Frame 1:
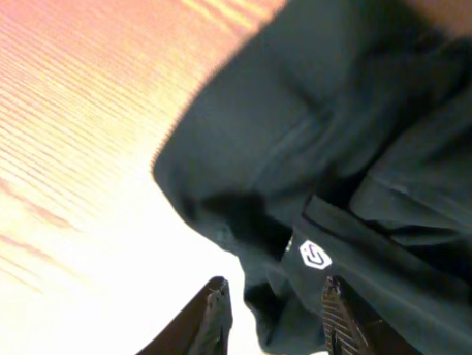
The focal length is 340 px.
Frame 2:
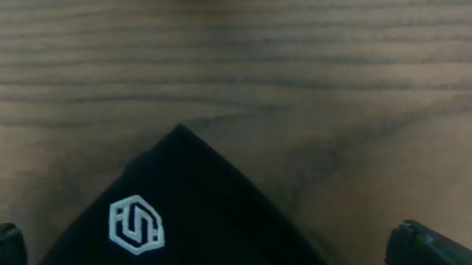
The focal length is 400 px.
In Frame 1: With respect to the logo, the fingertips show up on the left side of the frame.
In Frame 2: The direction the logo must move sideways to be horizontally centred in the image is right.
